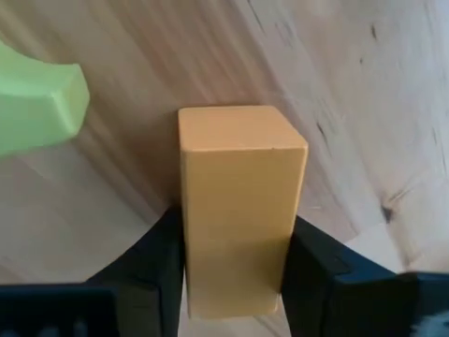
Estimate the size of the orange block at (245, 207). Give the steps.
True span ≈ 6.6 cm
Opposite edges: (241, 106), (251, 315)
Span in pixels = √((251 - 241)² + (315 - 106)²) = 209 px
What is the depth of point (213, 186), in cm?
7.2
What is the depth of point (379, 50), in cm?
9.6
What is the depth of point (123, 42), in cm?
8.1
